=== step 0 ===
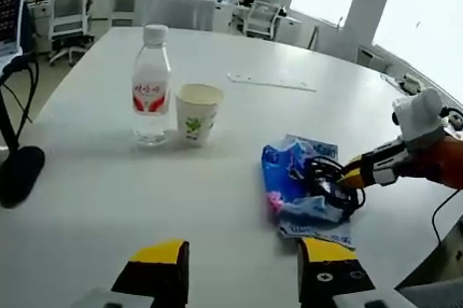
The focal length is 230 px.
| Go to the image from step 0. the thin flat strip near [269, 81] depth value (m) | 0.65 |
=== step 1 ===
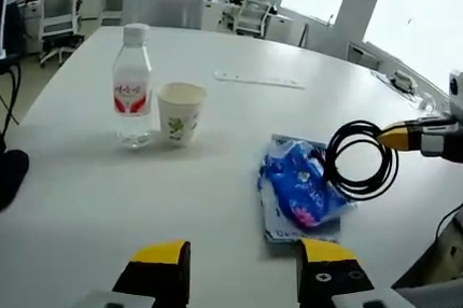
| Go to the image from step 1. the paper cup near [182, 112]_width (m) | 0.06 |
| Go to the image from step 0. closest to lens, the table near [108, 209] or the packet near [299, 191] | table |
